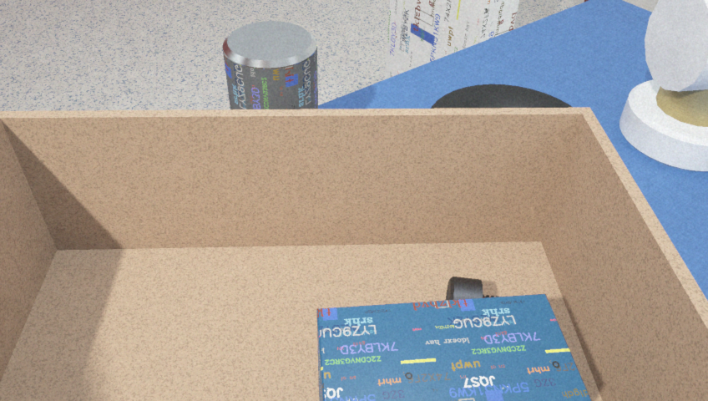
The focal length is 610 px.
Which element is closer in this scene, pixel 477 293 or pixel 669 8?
pixel 477 293

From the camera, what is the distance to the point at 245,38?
0.48m

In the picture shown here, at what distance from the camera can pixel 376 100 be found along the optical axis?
0.62 metres

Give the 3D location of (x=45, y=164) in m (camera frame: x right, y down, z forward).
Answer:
(-0.202, -0.023, 0.399)

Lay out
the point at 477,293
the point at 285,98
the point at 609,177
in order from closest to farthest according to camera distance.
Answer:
1. the point at 609,177
2. the point at 477,293
3. the point at 285,98

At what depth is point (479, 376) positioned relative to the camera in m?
0.29

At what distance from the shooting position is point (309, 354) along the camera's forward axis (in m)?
0.39

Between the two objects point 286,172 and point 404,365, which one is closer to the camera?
point 404,365

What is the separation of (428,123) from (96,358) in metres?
0.26

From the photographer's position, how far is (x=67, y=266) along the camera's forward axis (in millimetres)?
441

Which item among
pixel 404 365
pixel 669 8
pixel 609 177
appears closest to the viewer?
pixel 404 365

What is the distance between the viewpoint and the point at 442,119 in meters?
0.39

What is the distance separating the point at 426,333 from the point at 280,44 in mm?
269

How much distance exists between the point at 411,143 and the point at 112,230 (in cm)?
22.4

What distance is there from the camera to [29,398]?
0.36m

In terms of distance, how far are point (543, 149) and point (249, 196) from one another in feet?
0.67

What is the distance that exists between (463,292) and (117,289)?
0.24 metres

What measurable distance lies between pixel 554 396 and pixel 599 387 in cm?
11.4

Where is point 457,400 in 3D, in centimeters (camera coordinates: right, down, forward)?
(4.7, 9.1, 27.8)

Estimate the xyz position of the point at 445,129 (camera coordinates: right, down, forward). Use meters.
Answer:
(0.059, -0.046, 0.396)

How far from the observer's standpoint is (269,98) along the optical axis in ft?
1.55

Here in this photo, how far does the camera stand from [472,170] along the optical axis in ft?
1.38
